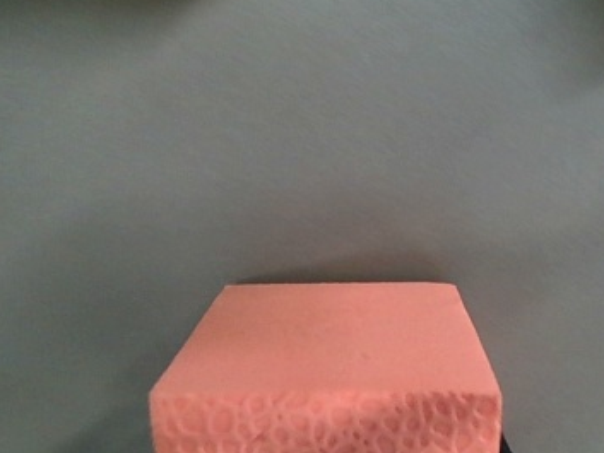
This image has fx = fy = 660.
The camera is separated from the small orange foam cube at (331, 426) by 4.7 inches.
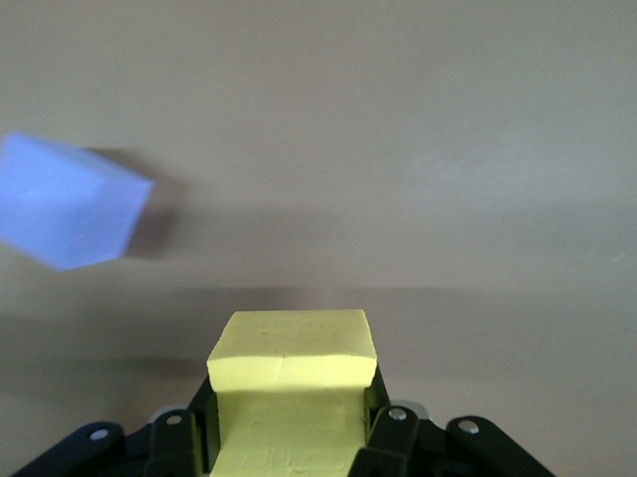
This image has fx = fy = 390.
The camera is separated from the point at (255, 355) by 5.1 inches.
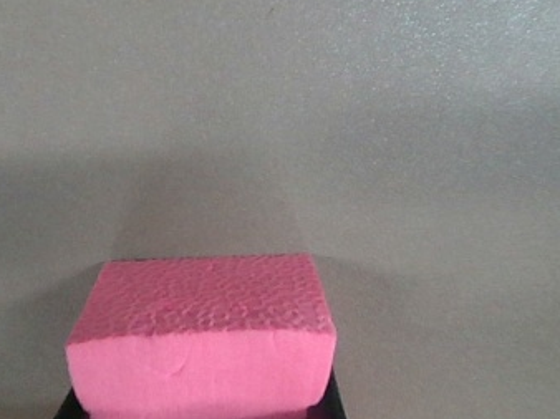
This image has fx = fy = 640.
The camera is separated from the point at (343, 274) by 7.5 inches.
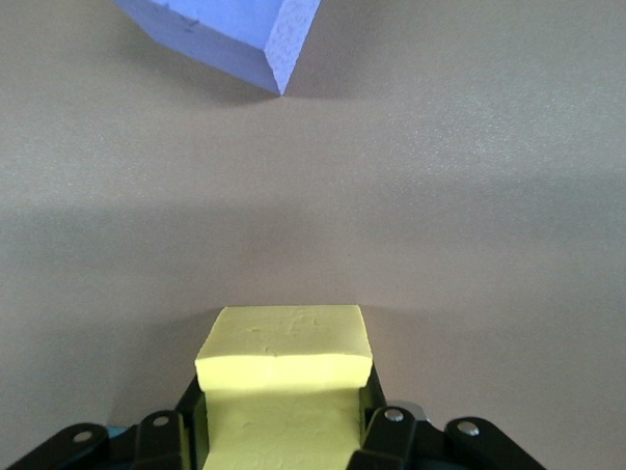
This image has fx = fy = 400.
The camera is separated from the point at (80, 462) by 3.9 inches.
